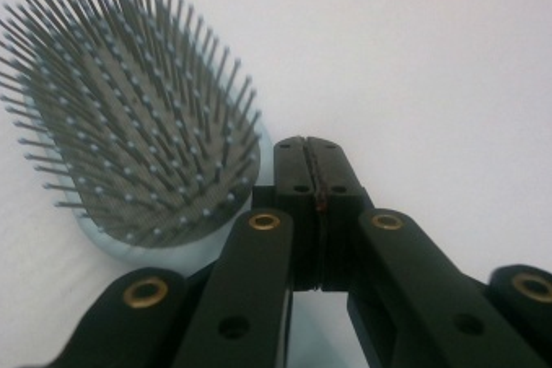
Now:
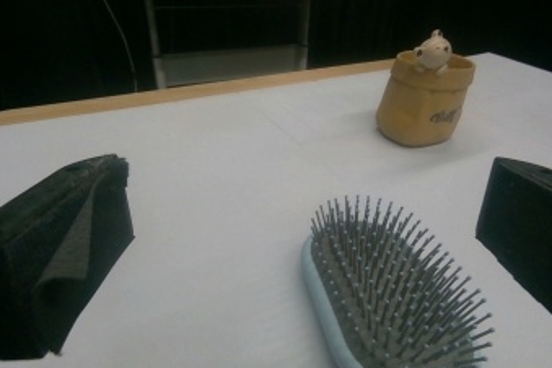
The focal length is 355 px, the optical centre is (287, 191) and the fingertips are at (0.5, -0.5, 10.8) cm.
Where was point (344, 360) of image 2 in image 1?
[91, 232]
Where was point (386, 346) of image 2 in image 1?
[134, 199]
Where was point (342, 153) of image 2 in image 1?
out of view
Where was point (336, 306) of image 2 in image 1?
[68, 163]
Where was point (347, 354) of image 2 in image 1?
[91, 224]
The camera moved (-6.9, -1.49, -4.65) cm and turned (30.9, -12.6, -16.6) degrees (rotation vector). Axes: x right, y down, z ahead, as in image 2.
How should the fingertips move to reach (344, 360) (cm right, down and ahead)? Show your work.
Match in image 1: (91, 232)
Lens distortion: small
Without the rotation = (91, 232) rotated by (-30.9, 12.6, 16.6) degrees = (126, 384)
Parallax in x = 126 - 344 = -218 px
Pixels from centre = 126 - 287 = -161 px
Depth = (focal length · move right - pixels from centre · move ahead) / parallax = (355 · (-6.9) - (-161) · (-4.65)) / (-218) = (-2449.5 - 748.65) / (-218) = -3198.15 / (-218) = 14.7 cm
Right of the camera = (x - centre x) · depth / focal length = (344 - 287) · 14.7 / 355 = 2.4 cm
Down from the camera = (y - centre y) · depth / focal length = (360 - 191) · 14.7 / 355 = 7.0 cm
From the fingertips = (right, down, depth) - fingertips = (2.4, 7.0, 14.7) - (0.5, -0.5, 10.8) = (1.9, 7.5, 3.9) cm
Would the fingertips close on that exact spot? no
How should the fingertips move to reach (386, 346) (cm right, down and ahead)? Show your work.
Match in image 1: (134, 199)
Lens distortion: small
Without the rotation = (134, 199) rotated by (-30.9, 12.6, 16.6) degrees = (181, 363)
Parallax in x = 181 - 386 = -205 px
Pixels from centre = 181 - 287 = -106 px
Depth = (focal length · move right - pixels from centre · move ahead) / parallax = (355 · (-6.9) - (-106) · (-4.65)) / (-205) = (-2449.5 - 492.9) / (-205) = -2942.4 / (-205) = 14.4 cm
Right of the camera = (x - centre x) · depth / focal length = (386 - 287) · 14.4 / 355 = 4.0 cm
Down from the camera = (y - centre y) · depth / focal length = (346 - 191) · 14.4 / 355 = 6.3 cm
From the fingertips = (right, down, depth) - fingertips = (4.0, 6.3, 14.4) - (0.5, -0.5, 10.8) = (3.5, 6.8, 3.6) cm
Would the fingertips close on that exact spot? no
